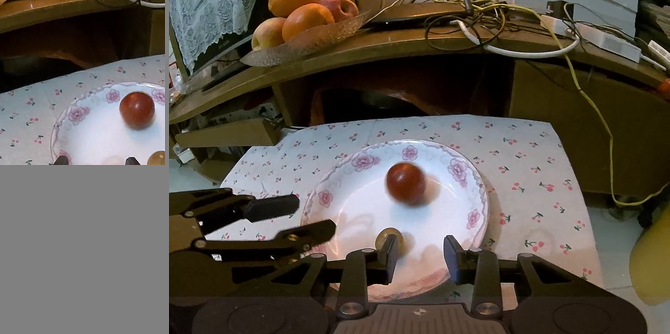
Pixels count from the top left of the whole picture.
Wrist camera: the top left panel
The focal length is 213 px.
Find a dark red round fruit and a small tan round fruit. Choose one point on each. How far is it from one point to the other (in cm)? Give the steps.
Dark red round fruit: pixel (137, 113), depth ≈ 23.7 cm
Small tan round fruit: pixel (159, 161), depth ≈ 18.8 cm
Difference across the image ≈ 4.6 cm
Depth difference = 23.7 − 18.8 = 4.9 cm
Total distance = √(difference across the image² + depth difference²) = √(4.6² + 4.9²) = 6.7 cm
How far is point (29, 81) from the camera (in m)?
0.415
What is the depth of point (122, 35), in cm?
44.4
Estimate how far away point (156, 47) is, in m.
0.401
